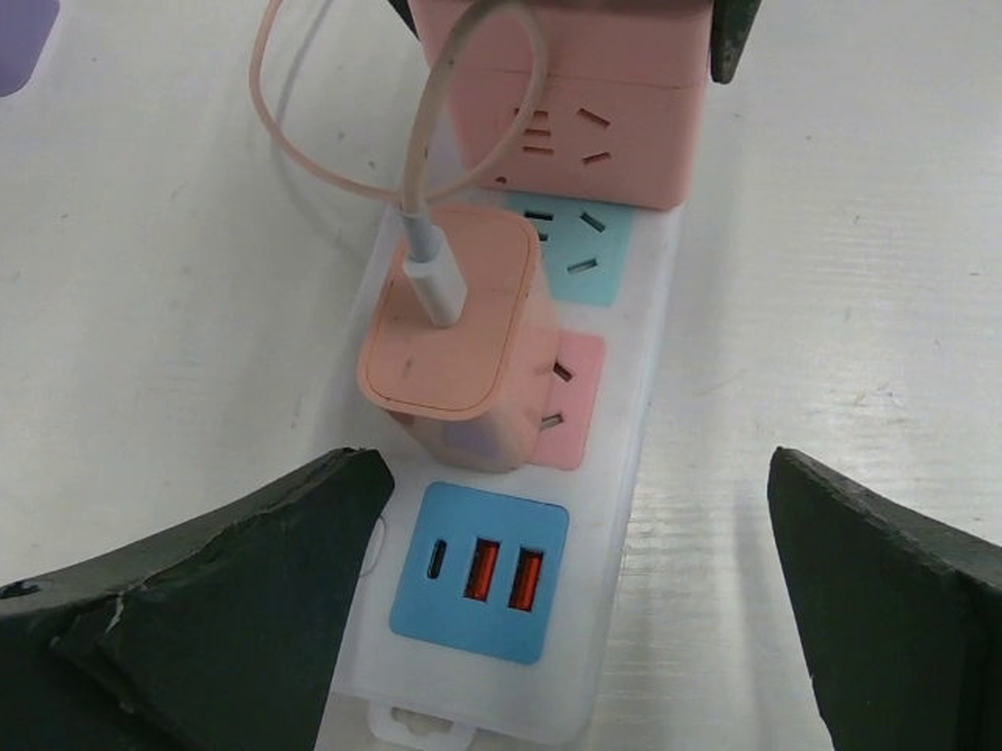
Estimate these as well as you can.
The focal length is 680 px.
On the screen, to get to the pink charger @ [453, 329], which vertical direction does the blue USB panel @ [479, 571] need to take?
up

Do you think the blue USB panel @ [479, 571] is narrow enough for the gripper fingers if they open to 6.1 cm?
Yes.

